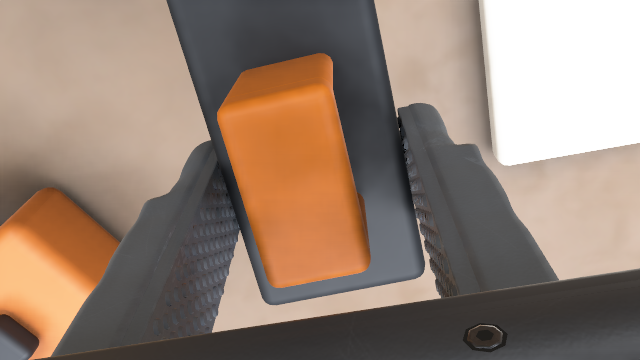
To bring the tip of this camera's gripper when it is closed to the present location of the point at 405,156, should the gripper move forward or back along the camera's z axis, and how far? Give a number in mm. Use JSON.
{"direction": "back", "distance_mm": 21}

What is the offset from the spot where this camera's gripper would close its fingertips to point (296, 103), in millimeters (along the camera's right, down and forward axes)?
(-4, -8, -68)

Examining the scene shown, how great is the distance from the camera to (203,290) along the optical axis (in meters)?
0.135

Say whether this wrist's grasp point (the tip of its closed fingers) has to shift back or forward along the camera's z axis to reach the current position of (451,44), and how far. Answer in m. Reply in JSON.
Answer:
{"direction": "forward", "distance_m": 0.095}

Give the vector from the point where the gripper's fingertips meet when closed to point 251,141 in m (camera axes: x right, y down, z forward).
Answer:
(-0.013, -0.001, -0.065)

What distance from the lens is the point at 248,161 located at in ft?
0.402

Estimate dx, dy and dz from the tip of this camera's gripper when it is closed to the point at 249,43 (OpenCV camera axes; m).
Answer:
(-0.017, -0.027, -0.037)

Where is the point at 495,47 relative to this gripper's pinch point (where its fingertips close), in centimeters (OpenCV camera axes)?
(7.7, -5.1, 7.8)

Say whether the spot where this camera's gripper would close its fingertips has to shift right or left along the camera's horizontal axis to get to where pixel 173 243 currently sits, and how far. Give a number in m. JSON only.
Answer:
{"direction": "left", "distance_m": 0.030}

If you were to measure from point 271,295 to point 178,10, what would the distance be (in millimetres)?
84

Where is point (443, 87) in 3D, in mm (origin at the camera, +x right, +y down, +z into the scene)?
(59, -44, 289)

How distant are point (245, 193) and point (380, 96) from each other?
0.048 metres

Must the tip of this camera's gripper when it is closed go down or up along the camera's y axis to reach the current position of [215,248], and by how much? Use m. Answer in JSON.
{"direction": "down", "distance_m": 0.024}

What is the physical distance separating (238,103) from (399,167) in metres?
0.057

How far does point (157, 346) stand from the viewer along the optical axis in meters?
0.077

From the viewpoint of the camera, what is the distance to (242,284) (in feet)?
1.109

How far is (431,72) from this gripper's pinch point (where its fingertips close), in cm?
12.2

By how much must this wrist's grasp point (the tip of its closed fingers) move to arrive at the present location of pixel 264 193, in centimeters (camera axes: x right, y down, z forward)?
(-1.1, 0.9, -6.0)

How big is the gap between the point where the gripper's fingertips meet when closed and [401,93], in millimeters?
117

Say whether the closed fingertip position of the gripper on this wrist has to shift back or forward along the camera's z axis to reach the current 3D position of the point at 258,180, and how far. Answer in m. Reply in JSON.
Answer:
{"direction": "back", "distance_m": 0.062}
